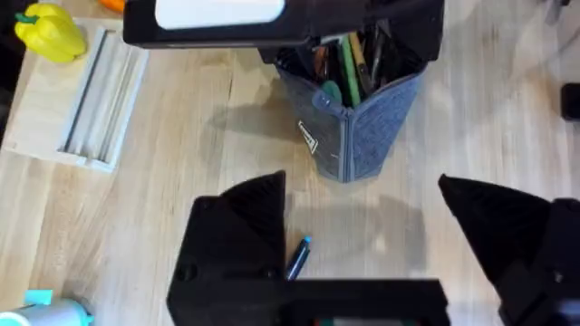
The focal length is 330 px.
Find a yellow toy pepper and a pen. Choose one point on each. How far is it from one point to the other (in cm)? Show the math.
Yellow toy pepper: pixel (47, 30), depth ≈ 36.3 cm
Pen: pixel (303, 250), depth ≈ 38.2 cm
Difference across the image ≈ 37.5 cm
Depth difference = 38.2 - 36.3 = 1.9 cm
Distance = √(difference across the image² + depth difference²) = √(37.5² + 1.9²) = 37.5 cm
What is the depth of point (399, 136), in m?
0.41
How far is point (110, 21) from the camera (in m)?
0.42
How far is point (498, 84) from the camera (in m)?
0.41
